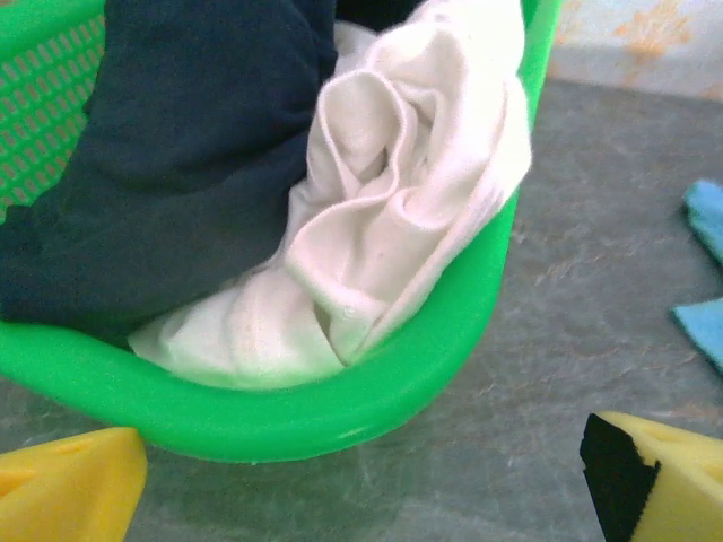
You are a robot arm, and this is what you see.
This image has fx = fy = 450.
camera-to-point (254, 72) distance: 0.170 metres.
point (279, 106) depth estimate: 0.164 metres.
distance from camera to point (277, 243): 0.148 metres.
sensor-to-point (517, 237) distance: 0.268 metres.
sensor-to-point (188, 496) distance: 0.172 metres.
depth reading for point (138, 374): 0.109 metres.
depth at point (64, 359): 0.111 metres.
